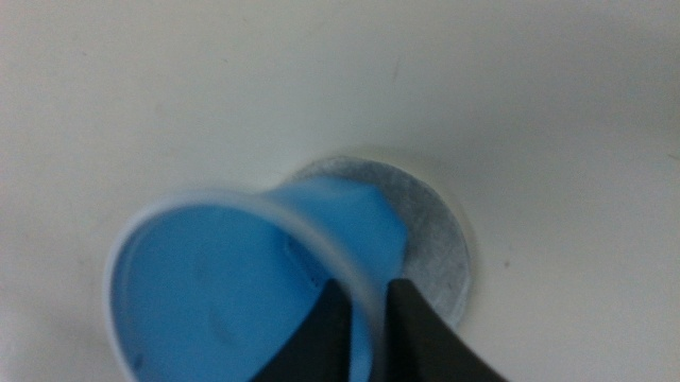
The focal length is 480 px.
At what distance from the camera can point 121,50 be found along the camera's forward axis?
21.1 centimetres

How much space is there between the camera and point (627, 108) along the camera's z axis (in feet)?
0.559

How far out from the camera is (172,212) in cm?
19.6

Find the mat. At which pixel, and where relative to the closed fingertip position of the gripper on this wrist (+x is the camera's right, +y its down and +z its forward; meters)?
[431,239], offset (0.030, -0.015, 0.062)

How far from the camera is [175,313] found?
15.8 centimetres

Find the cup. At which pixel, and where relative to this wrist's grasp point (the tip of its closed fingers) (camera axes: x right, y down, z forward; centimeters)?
(244, 277), offset (-3.8, -0.2, 5.1)

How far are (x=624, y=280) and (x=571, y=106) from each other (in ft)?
0.211

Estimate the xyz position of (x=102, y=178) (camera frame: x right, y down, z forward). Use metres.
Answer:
(-0.101, -0.006, 0.211)

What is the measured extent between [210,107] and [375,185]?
0.252ft

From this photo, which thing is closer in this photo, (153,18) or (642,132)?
(642,132)

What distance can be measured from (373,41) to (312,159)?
5.2 cm

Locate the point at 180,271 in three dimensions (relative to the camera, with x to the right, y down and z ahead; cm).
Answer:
(-5.1, 2.6, 16.1)

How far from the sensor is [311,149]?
192 mm

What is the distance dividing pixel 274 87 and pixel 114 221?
9.1 cm

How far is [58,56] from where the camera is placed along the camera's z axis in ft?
0.713

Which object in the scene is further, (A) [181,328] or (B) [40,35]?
(B) [40,35]

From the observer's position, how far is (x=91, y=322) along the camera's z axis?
0.689 ft

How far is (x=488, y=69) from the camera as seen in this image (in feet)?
0.591
